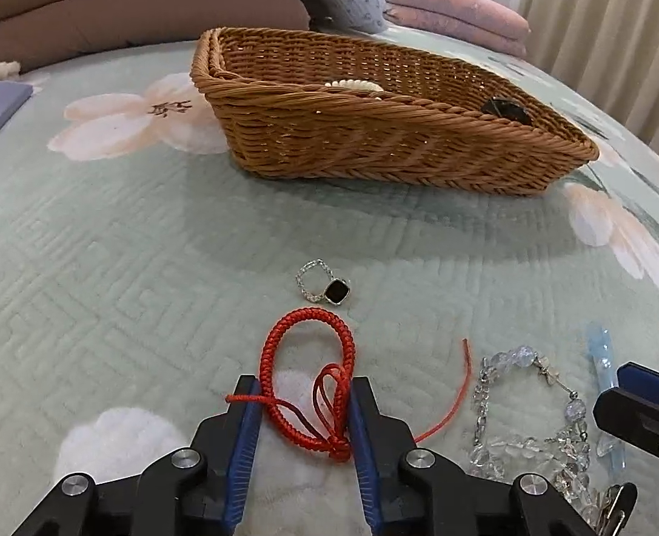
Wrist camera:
Determine whether the quilted floral bedspread seen at (133, 251) is positioned farther from the camera than point (242, 19). Answer yes or no.
Answer:
no
Roughly how far is the wicker basket seen at (376, 142) from the quilted floral bedspread seen at (133, 251) in the actual scene? I need it in centimetres.
Answer:
around 13.6 centimetres
So how far is point (444, 402) from the dark stone seen at (338, 291)? I need it in centimetres.
Answer:
around 6.1 centimetres
The dark stone seen at (338, 291) vs point (364, 258): is the first one nearer the camera? Answer yes or no.
Answer:
yes
What depth would a depth sensor at the camera report for the wicker basket seen at (376, 142)? I need it in centimetres.
Answer:
around 19.5 centimetres
